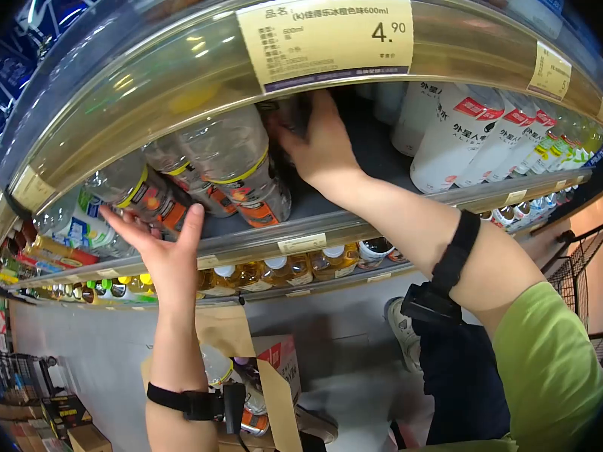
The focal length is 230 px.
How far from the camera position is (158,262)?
0.21m

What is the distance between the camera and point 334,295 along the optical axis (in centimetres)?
75.4

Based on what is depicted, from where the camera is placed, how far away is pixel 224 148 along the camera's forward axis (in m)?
0.16

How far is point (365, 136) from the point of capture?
0.36 metres

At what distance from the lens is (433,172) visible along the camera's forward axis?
25.8 centimetres

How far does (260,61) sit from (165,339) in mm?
244

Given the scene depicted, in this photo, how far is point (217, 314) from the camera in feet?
1.34

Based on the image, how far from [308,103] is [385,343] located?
0.75 meters

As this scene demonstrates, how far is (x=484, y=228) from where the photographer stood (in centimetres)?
15.3

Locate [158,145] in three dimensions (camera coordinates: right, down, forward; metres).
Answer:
(-0.138, -0.078, 0.184)

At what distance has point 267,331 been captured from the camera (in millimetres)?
733

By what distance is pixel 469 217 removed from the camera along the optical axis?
0.17 meters

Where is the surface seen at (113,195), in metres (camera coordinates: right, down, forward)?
(-0.201, -0.034, 0.186)

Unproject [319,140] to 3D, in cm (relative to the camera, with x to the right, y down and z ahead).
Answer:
(1.8, -8.5, 21.8)

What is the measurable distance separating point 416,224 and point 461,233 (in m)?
0.04
